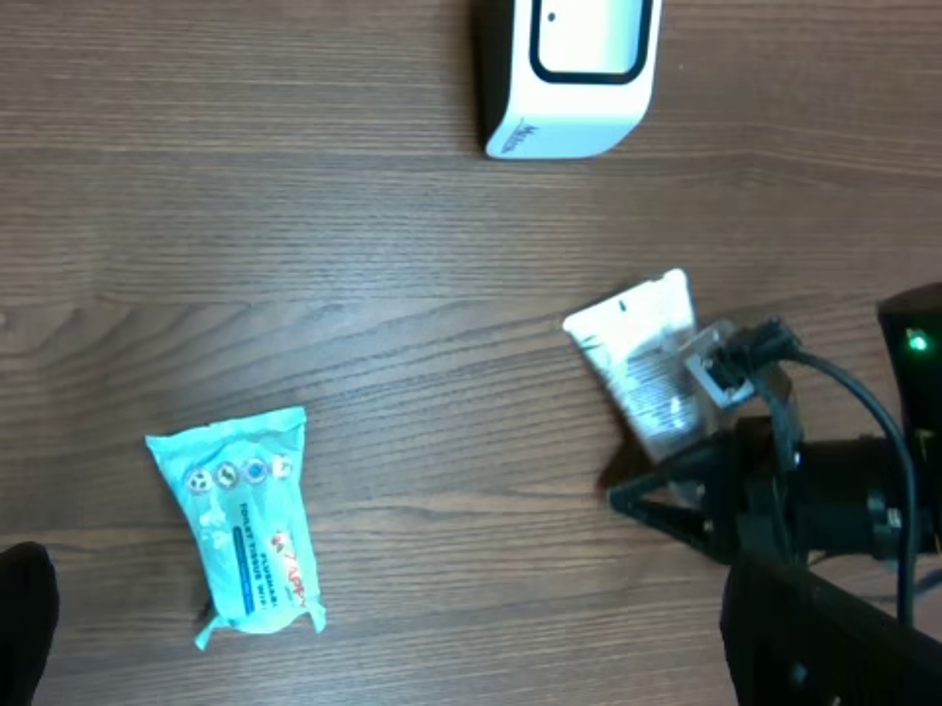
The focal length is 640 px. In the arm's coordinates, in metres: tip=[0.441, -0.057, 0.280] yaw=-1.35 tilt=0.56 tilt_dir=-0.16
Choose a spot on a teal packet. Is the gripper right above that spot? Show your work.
Teal packet: pixel (230, 461)
Going straight down, the gripper lands at: (269, 442)
Gap right in the picture ≈ -0.021 m
Gap up in the picture ≈ -0.011 m
Picture right, in the arm's axes = (cos(yaw), sin(yaw)) = (cos(-1.35), sin(-1.35)) = (0.219, -0.976)
Picture up, in the arm's axes = (-sin(yaw), cos(yaw)) = (0.976, 0.219)
Move = gap right × picture right + gap up × picture up = -0.021 × (0.219, -0.976) + (-0.011) × (0.976, 0.219) = (-0.015, 0.018) m
Goal = tip + move = (0.441, -0.057) + (-0.015, 0.018) = (0.426, -0.039) m
Length of the move = √((-0.015)² + 0.018²) = 0.023 m
Lined up (within 0.02 m)? 0.023 ≥ 0.02, so no
